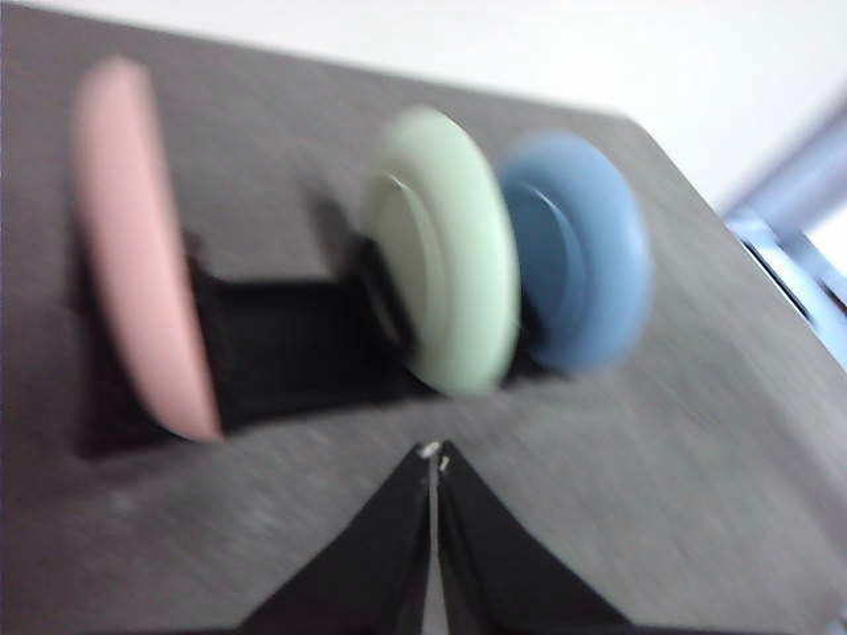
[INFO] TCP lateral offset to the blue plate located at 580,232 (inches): 3 right
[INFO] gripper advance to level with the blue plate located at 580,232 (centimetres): 26
